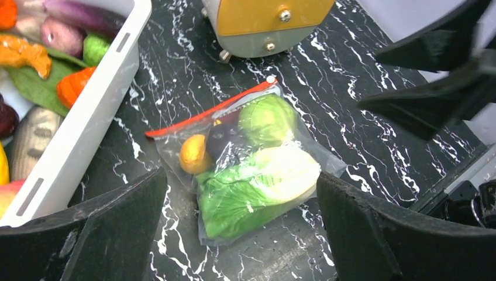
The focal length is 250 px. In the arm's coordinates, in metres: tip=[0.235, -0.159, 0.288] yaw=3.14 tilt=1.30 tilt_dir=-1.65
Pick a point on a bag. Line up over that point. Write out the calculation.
Bag: pixel (241, 153)
Spot straight below the gripper: (204, 217)
Error right in the image: about 0.045 m
Error up in the image: about 0.086 m
Image right, in the arm's axes = (cos(yaw), sin(yaw)) = (cos(3.14), sin(3.14)) = (-1.000, 0.002)
Image up, in the arm's axes = (-sin(yaw), cos(yaw)) = (-0.002, -1.000)
Move = error right * image right + error up * image up = 0.045 * (-1.000, 0.002) + 0.086 * (-0.002, -1.000) = (-0.045, -0.086) m
Target = tip + move = (0.235, -0.159) + (-0.045, -0.086) = (0.190, -0.245) m
Length of the move = sqrt((-0.045)^2 + (-0.086)^2) = 0.097 m
Lined up before the move (within 0.02 m)? 0.097 >= 0.02, so no
